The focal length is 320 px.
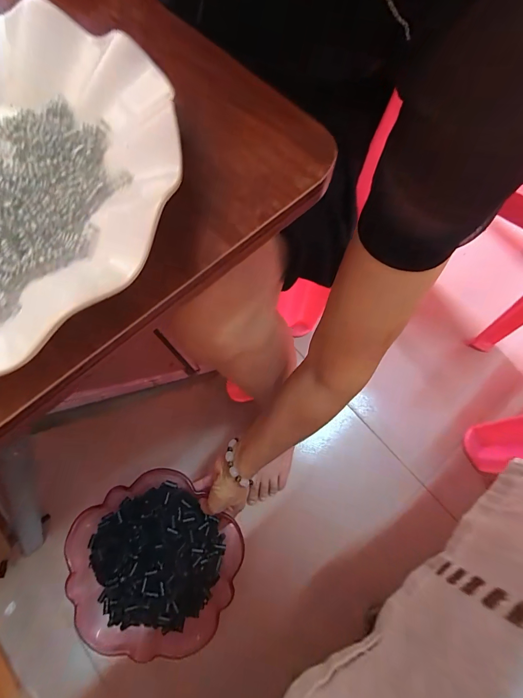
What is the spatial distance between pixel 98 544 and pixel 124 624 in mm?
122

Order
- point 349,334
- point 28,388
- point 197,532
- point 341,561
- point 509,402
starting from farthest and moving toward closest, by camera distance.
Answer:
point 509,402 > point 341,561 > point 197,532 > point 349,334 > point 28,388

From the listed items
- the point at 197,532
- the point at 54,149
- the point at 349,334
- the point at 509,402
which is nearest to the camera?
the point at 54,149

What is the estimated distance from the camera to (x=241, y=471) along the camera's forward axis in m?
0.43

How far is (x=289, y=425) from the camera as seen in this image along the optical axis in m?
0.35

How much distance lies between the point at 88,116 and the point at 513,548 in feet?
0.99

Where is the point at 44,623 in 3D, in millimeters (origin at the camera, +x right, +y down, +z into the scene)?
(-355, 449, 530)

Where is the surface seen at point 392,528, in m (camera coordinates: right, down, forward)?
(0.241, 0.328, 0.593)

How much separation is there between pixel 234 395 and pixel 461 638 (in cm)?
49.6

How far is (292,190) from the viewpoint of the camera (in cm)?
15.4

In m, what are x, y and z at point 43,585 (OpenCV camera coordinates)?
(-0.368, 0.400, 0.547)

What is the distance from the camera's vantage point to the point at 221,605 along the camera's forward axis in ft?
1.58

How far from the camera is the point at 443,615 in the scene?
6.95 inches

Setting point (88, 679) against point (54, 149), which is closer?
point (54, 149)

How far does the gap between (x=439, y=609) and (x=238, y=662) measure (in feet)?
1.81

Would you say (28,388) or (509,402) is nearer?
(28,388)

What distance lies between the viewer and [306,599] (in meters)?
0.55

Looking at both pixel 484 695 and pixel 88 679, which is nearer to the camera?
pixel 484 695

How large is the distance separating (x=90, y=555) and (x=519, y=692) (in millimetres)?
546

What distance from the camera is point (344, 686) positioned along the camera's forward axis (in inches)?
7.16

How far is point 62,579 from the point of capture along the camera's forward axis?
1.829ft

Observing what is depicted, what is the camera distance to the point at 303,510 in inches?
23.81

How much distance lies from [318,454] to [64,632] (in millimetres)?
516
